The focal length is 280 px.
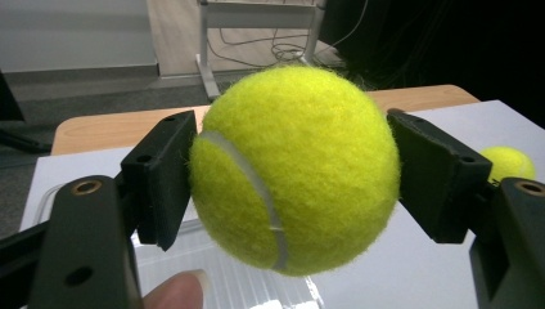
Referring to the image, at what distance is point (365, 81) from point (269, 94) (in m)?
2.095

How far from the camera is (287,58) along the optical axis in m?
2.151

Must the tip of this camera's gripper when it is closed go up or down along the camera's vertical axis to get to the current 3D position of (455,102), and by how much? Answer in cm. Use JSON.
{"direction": "up", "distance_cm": 10.9}

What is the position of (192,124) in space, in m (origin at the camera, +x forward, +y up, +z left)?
(0.106, 0.012, 0.030)

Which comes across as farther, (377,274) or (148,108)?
(148,108)

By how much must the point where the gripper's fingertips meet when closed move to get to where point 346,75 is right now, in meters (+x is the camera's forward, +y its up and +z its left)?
(1.970, 0.586, -0.546)

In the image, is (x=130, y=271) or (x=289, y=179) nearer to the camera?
(x=130, y=271)

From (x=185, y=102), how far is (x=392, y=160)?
5.199 feet

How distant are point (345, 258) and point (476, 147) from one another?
1.571ft

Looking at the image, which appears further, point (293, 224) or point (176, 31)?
point (176, 31)

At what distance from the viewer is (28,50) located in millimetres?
1390

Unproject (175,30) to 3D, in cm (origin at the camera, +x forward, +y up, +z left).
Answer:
(222.4, 99.6, 77.7)

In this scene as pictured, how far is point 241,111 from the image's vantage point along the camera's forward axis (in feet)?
0.272

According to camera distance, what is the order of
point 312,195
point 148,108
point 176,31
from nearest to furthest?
point 312,195
point 148,108
point 176,31

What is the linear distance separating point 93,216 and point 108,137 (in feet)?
1.191

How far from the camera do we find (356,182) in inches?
3.06

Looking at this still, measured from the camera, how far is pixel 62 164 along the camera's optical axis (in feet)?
0.999

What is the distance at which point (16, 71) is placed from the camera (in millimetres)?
1425

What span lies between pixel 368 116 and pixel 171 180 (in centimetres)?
6.3

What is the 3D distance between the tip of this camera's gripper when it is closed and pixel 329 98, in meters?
0.031

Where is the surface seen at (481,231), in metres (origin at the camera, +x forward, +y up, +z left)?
(0.075, -0.021, -0.057)

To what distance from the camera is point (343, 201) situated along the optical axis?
0.076 meters

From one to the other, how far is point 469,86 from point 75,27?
1.971m

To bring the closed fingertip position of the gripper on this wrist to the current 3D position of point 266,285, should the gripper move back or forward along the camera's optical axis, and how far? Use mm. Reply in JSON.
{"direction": "forward", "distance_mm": 136}

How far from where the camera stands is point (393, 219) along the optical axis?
0.317m

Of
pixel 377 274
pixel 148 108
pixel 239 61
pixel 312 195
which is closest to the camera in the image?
pixel 312 195

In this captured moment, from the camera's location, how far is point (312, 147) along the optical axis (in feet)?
0.249
